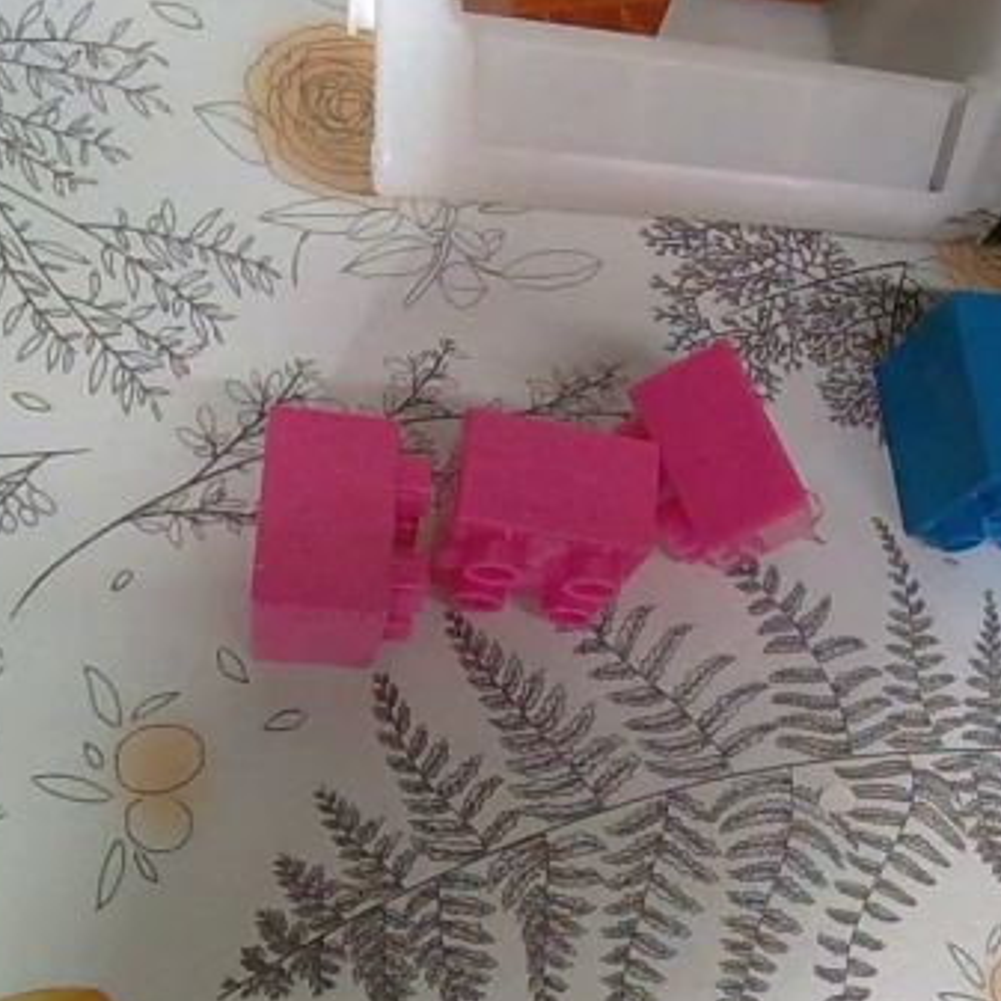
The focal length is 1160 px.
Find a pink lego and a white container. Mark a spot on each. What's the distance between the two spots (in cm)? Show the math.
Pink lego: pixel (343, 583), depth ~ 16.5 cm
White container: pixel (868, 114), depth ~ 21.1 cm
Offset in the image plane ~ 12.0 cm
Depth offset = 21.1 - 16.5 = 4.6 cm
Straight-line distance = sqrt(offset in the image plane**2 + depth offset**2) = sqrt(12.0**2 + 4.6**2) = 12.9 cm
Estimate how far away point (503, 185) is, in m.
0.20
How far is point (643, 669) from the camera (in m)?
0.21
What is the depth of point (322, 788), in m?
0.19
